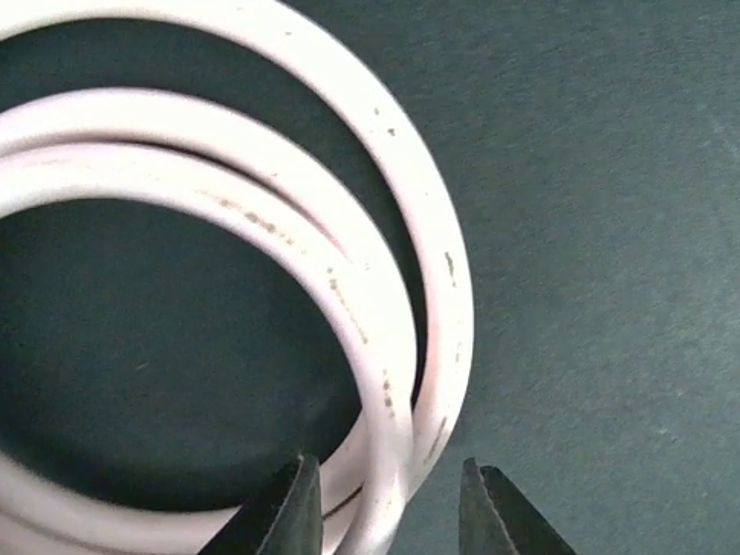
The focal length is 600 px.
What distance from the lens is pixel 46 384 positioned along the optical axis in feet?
0.347

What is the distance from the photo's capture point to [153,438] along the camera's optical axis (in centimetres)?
10.8

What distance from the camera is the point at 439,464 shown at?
0.108m

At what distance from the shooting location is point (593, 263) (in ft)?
0.312

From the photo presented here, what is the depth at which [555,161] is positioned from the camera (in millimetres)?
90

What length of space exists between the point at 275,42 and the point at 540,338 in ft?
0.202

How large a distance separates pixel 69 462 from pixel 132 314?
0.109ft

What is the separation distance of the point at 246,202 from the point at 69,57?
0.035 metres

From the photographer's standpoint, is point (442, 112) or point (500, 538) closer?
point (500, 538)

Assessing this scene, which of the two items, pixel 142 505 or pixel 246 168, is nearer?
pixel 246 168

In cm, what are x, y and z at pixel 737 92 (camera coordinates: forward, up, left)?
(8.6, 2.7, -5.4)

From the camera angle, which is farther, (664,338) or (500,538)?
(664,338)

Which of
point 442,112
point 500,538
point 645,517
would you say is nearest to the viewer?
point 500,538

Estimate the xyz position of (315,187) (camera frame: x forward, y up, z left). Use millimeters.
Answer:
(86, 13, 8)

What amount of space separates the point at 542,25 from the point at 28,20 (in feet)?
0.232

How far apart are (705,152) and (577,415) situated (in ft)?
0.157

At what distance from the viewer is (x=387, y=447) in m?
0.088

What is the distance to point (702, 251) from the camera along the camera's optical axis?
94 mm

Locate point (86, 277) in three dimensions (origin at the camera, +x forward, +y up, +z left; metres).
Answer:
(0.099, 0.000, 0.046)

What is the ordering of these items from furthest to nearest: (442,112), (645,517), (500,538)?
(645,517)
(442,112)
(500,538)

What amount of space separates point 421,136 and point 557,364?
45 mm

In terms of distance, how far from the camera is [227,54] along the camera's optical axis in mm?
87

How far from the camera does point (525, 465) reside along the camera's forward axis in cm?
10.8
